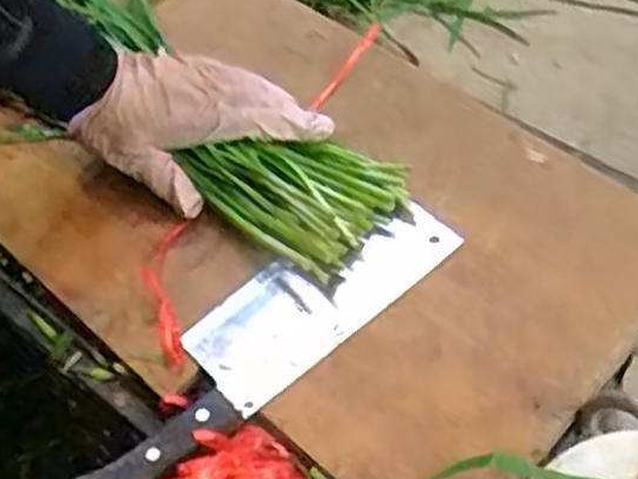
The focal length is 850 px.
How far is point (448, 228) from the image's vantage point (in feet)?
1.721

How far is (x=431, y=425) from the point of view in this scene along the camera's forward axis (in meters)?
0.449

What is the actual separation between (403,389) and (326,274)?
0.279ft

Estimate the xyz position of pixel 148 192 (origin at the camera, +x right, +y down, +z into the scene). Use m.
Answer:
(-0.110, -0.030, 0.550)

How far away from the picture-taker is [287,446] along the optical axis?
1.478ft

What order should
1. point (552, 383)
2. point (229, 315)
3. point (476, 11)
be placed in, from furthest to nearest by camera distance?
1. point (476, 11)
2. point (229, 315)
3. point (552, 383)

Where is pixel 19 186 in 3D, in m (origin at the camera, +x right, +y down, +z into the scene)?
(-0.200, -0.035, 0.571)

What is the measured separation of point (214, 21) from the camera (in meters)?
0.669

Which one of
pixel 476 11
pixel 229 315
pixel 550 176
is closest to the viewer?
pixel 229 315

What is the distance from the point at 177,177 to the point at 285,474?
197mm

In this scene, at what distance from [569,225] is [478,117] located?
0.110 meters

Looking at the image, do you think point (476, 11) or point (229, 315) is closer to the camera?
point (229, 315)

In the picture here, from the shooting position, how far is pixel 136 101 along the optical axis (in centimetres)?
52.6

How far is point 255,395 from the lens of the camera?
0.462 m

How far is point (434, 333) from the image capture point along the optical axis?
48.1 cm

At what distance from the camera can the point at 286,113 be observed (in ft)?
1.814

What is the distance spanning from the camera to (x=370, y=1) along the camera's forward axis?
109.2 centimetres

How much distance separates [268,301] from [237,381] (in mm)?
54

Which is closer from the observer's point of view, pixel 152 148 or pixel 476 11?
pixel 152 148

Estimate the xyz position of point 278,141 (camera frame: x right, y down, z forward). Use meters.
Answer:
(-0.026, -0.062, 0.542)

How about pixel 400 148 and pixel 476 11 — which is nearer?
pixel 400 148

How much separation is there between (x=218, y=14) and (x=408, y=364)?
0.345 m

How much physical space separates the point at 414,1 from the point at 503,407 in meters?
0.714
